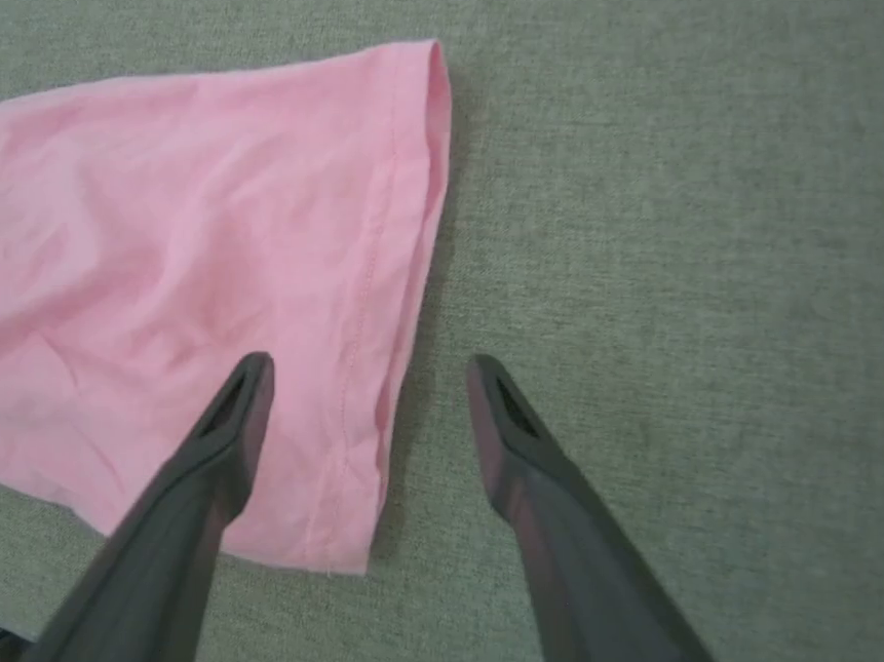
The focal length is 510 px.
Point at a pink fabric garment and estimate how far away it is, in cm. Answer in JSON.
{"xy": [9, 267], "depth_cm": 18.3}
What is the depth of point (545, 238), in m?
0.156
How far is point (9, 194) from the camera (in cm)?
19.2
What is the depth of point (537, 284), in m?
0.155
